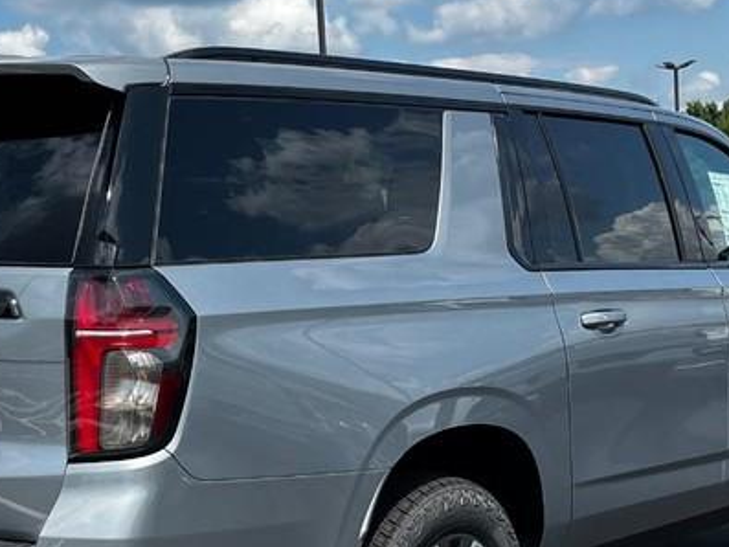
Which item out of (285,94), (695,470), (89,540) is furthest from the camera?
(695,470)

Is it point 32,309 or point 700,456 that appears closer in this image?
point 32,309

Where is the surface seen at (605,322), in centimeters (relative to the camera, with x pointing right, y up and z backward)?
(74, -15, -434)

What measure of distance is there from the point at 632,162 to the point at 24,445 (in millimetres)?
2658

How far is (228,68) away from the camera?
3.56m

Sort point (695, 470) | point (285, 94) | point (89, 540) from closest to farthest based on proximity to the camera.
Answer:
point (89, 540), point (285, 94), point (695, 470)

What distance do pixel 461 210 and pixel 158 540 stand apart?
1496 millimetres

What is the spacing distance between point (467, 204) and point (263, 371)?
1094 millimetres

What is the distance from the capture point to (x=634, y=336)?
4.48 metres

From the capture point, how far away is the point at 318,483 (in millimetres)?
3335

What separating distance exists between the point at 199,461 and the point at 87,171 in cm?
72

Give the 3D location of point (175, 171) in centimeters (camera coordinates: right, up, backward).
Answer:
(-45, 24, -330)

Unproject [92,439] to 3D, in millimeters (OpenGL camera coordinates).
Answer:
(-597, -364, -3004)

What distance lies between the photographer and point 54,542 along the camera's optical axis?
2.97 metres

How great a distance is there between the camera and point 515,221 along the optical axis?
167 inches

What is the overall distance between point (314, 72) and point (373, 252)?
1.72ft

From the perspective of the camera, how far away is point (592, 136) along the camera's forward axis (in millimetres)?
4785

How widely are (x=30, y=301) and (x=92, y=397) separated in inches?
10.2

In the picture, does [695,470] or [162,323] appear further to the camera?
[695,470]

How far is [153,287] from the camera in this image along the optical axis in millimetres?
3093

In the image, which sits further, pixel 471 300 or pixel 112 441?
pixel 471 300

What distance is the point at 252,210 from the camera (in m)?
3.46

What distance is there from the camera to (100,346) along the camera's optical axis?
9.88 ft
